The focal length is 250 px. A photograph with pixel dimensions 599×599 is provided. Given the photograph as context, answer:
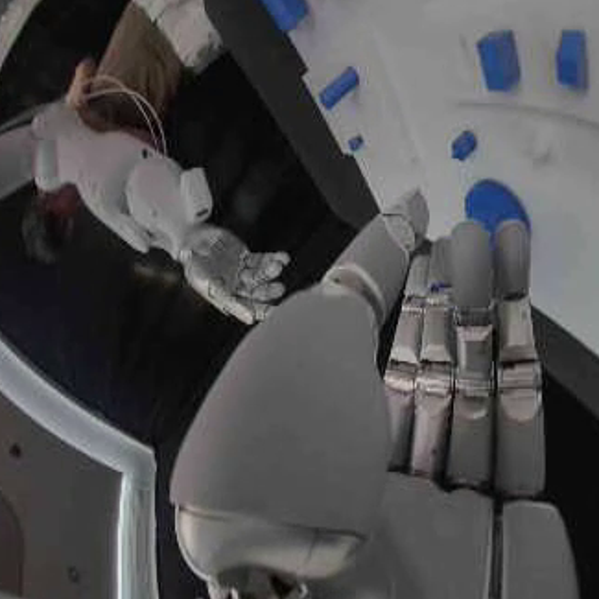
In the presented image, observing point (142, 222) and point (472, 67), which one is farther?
point (142, 222)

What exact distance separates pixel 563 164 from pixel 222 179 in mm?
1012

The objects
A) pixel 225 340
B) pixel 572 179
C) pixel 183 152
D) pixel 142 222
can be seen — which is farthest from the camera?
pixel 225 340

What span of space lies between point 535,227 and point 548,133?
6.8 centimetres

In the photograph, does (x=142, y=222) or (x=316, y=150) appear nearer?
(x=142, y=222)

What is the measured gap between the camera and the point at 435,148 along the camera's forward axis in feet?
0.594

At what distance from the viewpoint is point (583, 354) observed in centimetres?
13.4

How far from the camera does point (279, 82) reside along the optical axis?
0.424 m

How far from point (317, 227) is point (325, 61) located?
100.7cm

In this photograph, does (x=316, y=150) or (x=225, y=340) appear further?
(x=225, y=340)

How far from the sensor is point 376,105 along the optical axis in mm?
202

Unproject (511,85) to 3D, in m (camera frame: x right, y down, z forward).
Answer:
(0.100, -0.093, 0.079)

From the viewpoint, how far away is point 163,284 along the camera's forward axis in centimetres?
116.7

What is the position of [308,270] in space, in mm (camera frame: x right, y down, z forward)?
(38, -102, 1076)

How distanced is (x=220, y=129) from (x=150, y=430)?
4.909ft

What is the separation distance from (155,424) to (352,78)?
1812mm

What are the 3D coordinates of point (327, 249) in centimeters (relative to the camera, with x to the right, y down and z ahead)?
(11.5, -17.1, 105.9)

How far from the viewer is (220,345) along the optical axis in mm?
1394

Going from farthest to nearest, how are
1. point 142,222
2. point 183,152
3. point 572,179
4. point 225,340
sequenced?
1. point 225,340
2. point 183,152
3. point 142,222
4. point 572,179

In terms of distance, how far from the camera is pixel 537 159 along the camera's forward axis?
0.306 feet

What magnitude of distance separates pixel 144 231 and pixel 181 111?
2.379 feet

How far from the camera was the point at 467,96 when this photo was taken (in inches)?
4.53

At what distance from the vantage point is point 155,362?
1314 mm
